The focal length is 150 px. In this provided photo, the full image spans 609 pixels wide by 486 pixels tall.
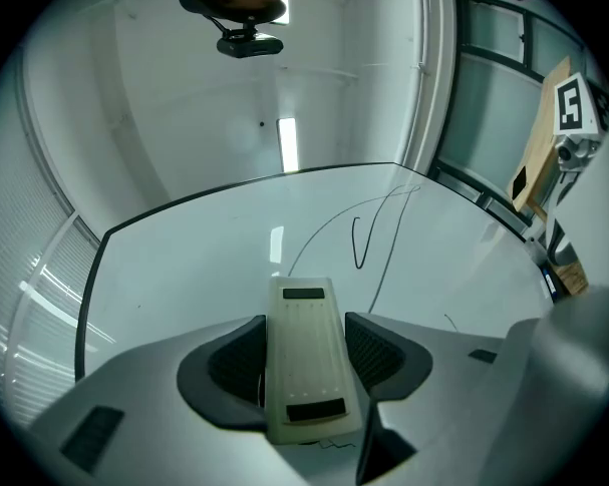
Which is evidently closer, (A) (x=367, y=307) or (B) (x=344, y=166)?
(A) (x=367, y=307)

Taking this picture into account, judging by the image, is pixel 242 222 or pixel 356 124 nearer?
pixel 242 222

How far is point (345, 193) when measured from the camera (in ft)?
1.117

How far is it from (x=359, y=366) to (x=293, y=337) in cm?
4.2

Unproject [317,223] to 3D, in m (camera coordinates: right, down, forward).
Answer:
(0.021, -0.031, 0.240)

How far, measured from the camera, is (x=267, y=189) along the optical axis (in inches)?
12.99

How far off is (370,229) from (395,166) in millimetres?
710

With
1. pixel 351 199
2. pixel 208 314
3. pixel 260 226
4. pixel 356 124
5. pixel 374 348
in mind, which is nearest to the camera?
pixel 374 348

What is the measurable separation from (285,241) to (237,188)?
22.3cm

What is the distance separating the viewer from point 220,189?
1.061ft

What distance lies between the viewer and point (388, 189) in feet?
1.315

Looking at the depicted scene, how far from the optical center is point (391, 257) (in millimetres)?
195

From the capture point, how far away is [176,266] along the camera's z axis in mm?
155

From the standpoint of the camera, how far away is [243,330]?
2.67 inches

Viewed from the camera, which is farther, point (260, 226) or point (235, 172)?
point (235, 172)

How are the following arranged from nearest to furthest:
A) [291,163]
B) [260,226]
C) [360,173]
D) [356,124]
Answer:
[260,226] < [360,173] < [291,163] < [356,124]

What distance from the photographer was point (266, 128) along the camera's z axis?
1.625 meters

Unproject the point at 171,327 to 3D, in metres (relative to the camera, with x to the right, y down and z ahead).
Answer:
(-0.126, 0.080, 0.103)

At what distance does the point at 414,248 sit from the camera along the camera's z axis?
0.703 feet

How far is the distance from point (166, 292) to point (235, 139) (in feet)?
6.599

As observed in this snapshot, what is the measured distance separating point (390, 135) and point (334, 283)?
224.4 centimetres

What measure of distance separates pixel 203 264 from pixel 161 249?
0.295 feet

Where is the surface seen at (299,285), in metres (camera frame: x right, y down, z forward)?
(-0.003, 0.030, 0.104)
